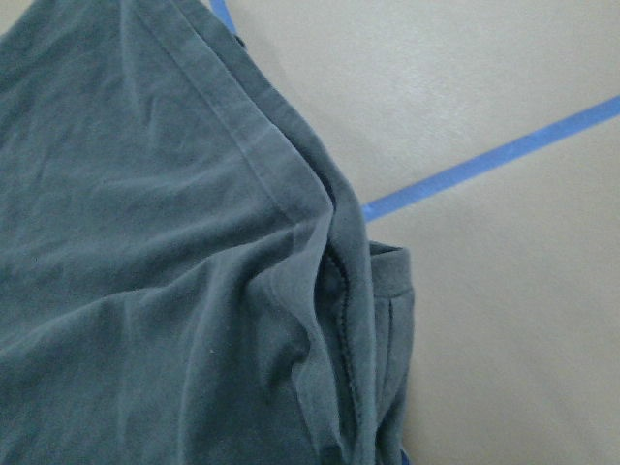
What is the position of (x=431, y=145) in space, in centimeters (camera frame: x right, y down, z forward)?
(6.5, -4.6, 24.4)

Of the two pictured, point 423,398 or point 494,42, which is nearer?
point 423,398

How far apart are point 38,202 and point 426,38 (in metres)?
0.255

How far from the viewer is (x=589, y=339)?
7.86 inches

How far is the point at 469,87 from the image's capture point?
251mm

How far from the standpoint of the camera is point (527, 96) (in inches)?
9.51

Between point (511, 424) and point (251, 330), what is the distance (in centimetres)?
12.2

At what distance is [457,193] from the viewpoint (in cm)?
23.1

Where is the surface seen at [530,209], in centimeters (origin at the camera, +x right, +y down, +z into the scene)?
(10.8, -1.0, 22.0)

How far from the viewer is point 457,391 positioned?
203 millimetres

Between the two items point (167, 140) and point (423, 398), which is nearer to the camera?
point (423, 398)

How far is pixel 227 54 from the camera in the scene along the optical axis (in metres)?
0.284

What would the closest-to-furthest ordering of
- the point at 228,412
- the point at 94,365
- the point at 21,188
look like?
the point at 228,412, the point at 94,365, the point at 21,188

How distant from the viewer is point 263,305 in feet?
0.687

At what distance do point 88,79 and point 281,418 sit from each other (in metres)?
0.247

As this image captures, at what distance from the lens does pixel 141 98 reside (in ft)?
0.916

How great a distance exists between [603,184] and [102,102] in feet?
0.954

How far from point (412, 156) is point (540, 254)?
8.1 cm

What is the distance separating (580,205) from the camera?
0.217m

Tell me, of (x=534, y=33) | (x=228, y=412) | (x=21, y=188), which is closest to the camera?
(x=228, y=412)

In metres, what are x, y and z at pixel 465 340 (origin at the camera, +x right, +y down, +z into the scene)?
(0.072, 0.051, 0.208)

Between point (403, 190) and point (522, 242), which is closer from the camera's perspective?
point (522, 242)

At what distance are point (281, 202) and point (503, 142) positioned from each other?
12.1 centimetres
